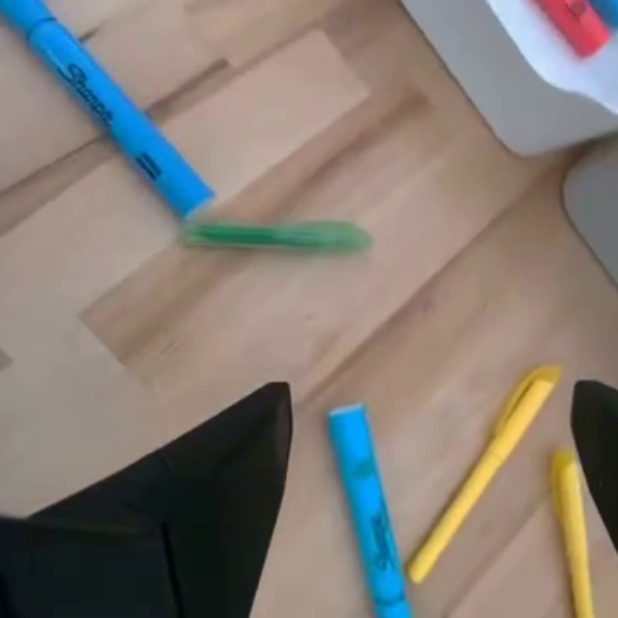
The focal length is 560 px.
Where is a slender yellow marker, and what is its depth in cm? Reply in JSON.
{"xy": [533, 392], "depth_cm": 30.1}
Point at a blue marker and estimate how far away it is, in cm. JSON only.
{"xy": [117, 114], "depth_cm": 22.6}
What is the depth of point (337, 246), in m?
0.27
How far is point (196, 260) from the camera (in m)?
0.25
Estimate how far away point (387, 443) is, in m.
0.28
